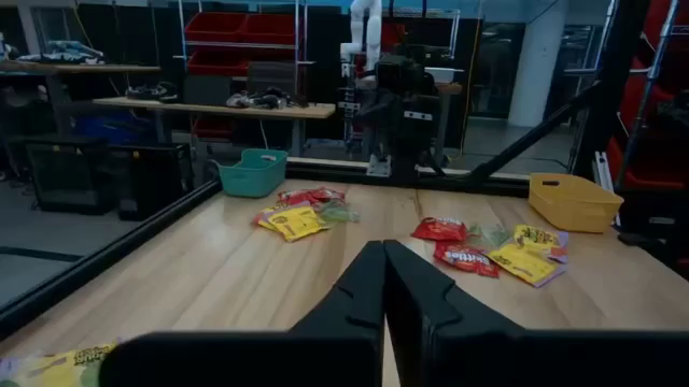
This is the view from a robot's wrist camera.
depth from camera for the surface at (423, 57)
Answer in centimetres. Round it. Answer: About 62 centimetres.
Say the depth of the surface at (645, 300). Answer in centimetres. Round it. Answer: Looks like 40 centimetres.
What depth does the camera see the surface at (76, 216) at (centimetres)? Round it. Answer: 242 centimetres, roughly.
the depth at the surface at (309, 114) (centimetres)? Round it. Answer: Close to 234 centimetres.
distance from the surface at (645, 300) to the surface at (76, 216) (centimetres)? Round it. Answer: That's roughly 301 centimetres.
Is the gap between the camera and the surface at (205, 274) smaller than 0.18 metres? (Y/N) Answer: N.
